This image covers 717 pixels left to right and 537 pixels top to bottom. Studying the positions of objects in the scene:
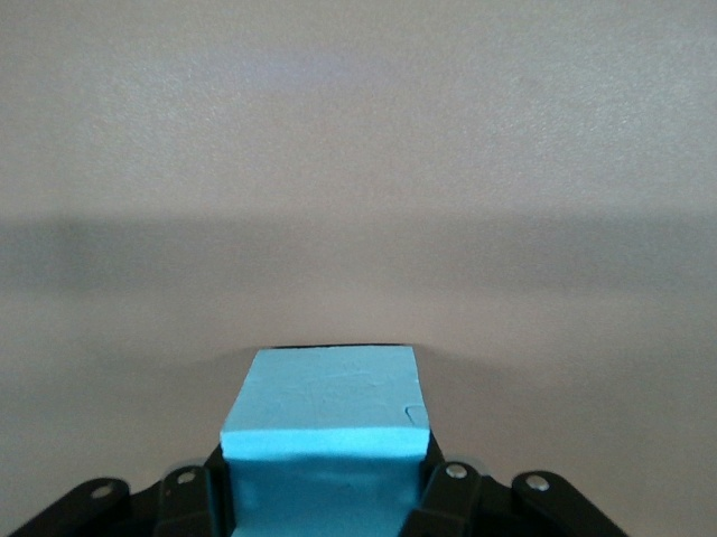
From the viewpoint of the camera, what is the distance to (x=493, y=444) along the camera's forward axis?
0.624ft

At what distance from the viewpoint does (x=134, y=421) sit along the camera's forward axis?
191 mm

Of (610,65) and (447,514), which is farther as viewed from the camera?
(610,65)

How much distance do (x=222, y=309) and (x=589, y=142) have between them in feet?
0.520

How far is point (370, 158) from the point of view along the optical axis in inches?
6.52

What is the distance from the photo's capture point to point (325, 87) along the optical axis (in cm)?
16.0

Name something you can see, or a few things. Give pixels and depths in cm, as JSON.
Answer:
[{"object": "light blue cube", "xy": [326, 430], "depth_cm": 11.7}]

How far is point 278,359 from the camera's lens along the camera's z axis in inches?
6.48

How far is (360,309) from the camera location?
178 millimetres

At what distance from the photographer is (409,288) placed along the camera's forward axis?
0.176 meters

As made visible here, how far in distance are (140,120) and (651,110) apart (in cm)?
19.2

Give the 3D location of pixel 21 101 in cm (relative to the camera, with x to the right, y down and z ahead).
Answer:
(-12.9, -6.4, 16.3)

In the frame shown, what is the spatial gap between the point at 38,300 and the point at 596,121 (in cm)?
23.4

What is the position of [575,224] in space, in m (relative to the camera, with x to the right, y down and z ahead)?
(0.084, -0.018, 0.169)

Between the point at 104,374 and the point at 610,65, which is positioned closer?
the point at 610,65

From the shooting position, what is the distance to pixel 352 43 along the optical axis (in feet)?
0.515

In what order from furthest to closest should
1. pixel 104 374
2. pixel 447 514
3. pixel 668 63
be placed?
1. pixel 104 374
2. pixel 668 63
3. pixel 447 514

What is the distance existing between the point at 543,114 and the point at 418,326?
0.310 ft
